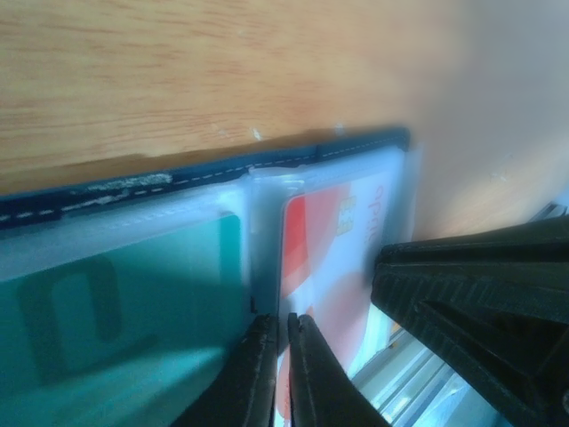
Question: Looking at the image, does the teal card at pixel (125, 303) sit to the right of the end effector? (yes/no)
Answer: No

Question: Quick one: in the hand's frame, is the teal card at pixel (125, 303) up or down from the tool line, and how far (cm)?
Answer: 2.7 centimetres up

